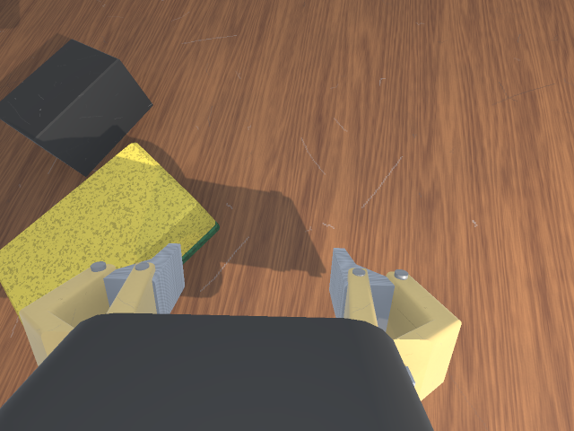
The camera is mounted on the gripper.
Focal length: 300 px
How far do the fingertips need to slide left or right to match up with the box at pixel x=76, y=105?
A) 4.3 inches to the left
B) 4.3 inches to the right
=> A) 4.3 inches to the left
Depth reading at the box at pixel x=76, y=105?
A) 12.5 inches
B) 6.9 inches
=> B) 6.9 inches
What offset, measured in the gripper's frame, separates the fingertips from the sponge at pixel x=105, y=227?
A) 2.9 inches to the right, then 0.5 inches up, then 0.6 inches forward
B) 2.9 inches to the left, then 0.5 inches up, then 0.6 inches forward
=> B) 2.9 inches to the left, then 0.5 inches up, then 0.6 inches forward
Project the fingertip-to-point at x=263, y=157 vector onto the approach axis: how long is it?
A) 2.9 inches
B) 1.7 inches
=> A) 2.9 inches
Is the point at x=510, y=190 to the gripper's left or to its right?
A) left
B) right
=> B) right
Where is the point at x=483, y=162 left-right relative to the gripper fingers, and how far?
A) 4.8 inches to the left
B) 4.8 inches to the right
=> B) 4.8 inches to the right
